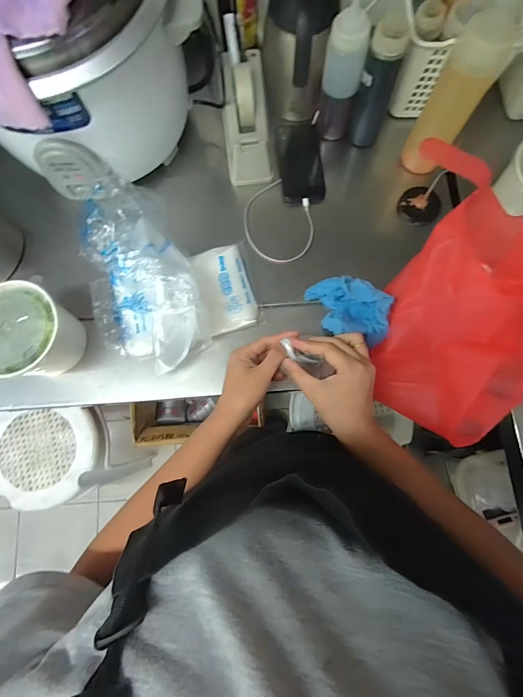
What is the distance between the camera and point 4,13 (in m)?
0.360

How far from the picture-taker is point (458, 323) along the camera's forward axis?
0.368 metres

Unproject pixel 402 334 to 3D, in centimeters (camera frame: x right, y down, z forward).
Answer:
(18.1, -1.8, 42.8)

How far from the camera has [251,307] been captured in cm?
54.4

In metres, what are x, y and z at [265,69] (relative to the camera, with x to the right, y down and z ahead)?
(0.007, -0.493, 0.589)

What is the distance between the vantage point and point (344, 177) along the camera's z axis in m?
0.720

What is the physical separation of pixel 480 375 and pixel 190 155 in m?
0.658

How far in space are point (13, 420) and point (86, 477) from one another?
0.257 meters

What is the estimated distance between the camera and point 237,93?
548mm

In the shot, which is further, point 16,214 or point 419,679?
point 16,214

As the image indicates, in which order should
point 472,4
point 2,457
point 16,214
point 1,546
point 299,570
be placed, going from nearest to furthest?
point 299,570 < point 472,4 < point 16,214 < point 2,457 < point 1,546

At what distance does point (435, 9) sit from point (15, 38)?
0.576 m

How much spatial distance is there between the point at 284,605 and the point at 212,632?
39mm

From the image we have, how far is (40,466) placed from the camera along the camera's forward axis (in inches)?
34.86

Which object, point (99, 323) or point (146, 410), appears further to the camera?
point (146, 410)

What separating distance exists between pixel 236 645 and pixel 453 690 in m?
0.103

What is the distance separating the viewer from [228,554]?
201mm

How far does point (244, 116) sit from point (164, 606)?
2.155 feet

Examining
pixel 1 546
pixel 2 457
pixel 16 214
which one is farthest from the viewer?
pixel 1 546

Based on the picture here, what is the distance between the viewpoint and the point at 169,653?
0.164 metres

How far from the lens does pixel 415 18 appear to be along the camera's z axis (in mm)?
512

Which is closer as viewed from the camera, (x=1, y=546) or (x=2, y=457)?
(x=2, y=457)

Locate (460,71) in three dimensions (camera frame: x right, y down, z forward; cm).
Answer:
(26.8, -37.4, 45.0)
